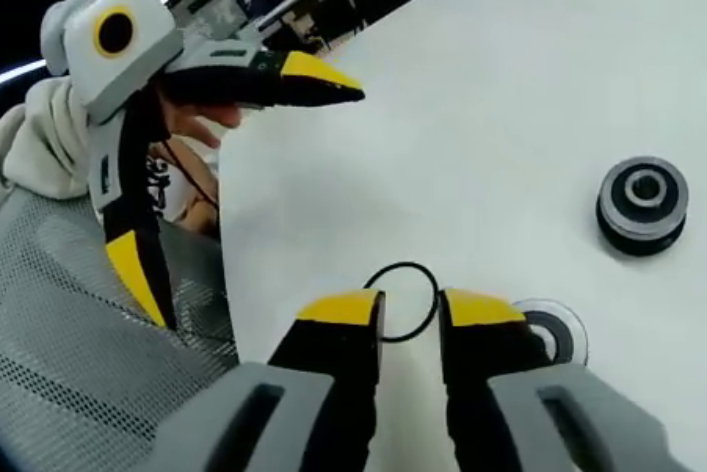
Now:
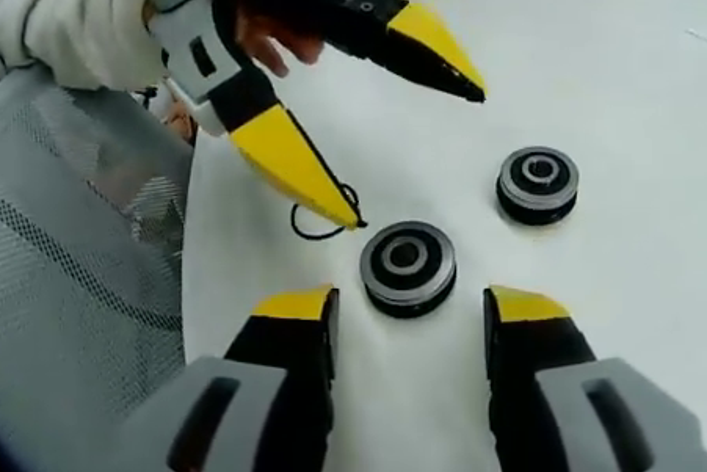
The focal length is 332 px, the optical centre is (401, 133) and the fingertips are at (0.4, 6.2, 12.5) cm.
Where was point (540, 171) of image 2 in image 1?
[645, 192]
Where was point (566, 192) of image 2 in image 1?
[676, 213]
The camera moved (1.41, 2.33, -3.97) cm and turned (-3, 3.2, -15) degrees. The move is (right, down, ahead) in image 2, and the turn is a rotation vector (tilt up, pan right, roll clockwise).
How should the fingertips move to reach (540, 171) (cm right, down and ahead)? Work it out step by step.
Same point in image 1: (645, 192)
Lens distortion: too large to triangulate
Estimated depth ≈ 15.6 cm
Right of the camera ≈ 7.0 cm
Down from the camera ≈ 1.9 cm
Offset = (right, down, depth) - fingertips = (7.0, 1.9, 15.6) - (0.4, 6.2, 12.5) = (6.6, -4.3, 3.1) cm
If I closed now, would that point be between the fingertips? no
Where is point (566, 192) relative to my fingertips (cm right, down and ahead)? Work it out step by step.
Same point in image 1: (676, 213)
Lens distortion: too large to triangulate
Estimated depth ≈ 14.2 cm
Right of the camera ≈ 7.8 cm
Down from the camera ≈ 2.8 cm
Offset = (right, down, depth) - fingertips = (7.8, 2.8, 14.2) - (0.4, 6.2, 12.5) = (7.4, -3.4, 1.7) cm
If I closed now, would that point be between the fingertips? no
